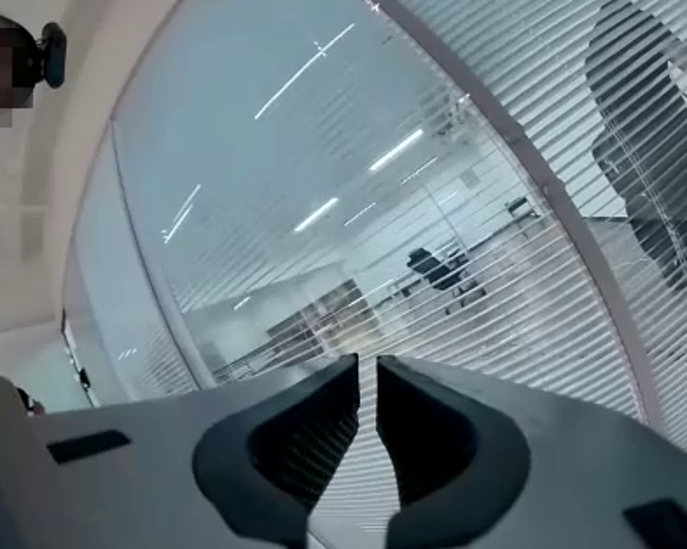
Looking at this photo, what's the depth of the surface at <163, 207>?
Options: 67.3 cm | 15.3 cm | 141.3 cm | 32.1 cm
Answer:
67.3 cm
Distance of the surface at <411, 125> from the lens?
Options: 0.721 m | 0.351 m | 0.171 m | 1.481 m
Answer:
0.351 m
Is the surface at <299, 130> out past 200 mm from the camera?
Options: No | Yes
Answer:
Yes
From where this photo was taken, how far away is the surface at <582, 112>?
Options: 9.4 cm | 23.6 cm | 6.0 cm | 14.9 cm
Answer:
23.6 cm
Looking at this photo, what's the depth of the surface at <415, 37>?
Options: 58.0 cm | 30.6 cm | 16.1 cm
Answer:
30.6 cm
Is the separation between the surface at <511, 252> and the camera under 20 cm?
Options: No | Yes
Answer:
No
